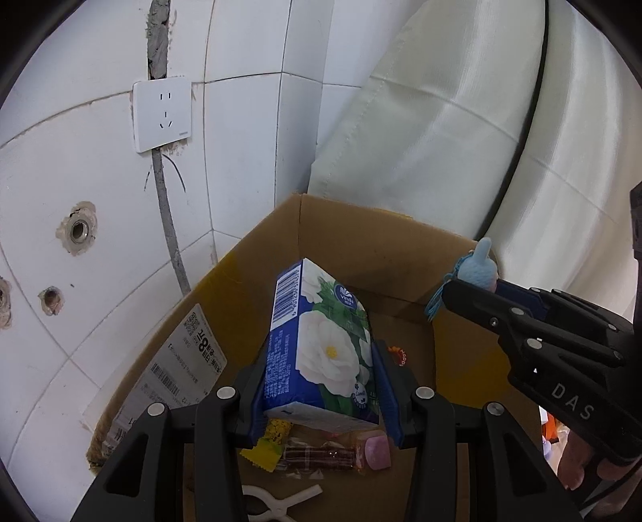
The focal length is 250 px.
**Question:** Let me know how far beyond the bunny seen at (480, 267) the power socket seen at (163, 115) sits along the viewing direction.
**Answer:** approx. 7.7 centimeters

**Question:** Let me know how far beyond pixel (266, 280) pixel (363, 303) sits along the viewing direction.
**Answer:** approx. 11.0 centimeters

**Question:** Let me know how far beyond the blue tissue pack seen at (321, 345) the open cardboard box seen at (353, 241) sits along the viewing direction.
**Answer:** approx. 21.7 centimeters

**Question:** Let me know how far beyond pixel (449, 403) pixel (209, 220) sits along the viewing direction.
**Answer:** approx. 29.8 centimeters

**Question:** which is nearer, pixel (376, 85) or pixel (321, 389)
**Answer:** pixel (321, 389)

